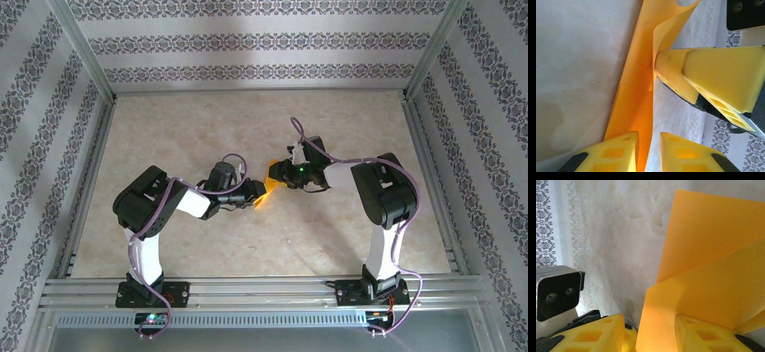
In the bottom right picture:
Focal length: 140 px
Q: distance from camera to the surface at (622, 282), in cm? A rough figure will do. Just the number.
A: 17
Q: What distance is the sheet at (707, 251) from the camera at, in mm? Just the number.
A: 75
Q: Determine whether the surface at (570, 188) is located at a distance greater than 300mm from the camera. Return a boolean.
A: true
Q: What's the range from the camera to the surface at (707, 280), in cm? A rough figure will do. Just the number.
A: 7
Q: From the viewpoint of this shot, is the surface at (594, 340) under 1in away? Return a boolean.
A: false
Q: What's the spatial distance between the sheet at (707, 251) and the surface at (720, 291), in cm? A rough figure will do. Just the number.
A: 2
